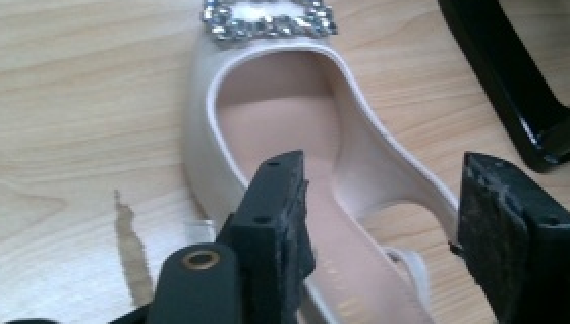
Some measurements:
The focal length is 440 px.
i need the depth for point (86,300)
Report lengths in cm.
17.5
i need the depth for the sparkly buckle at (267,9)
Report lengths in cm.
19.9
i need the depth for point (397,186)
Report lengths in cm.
17.7
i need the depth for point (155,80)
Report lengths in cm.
22.0
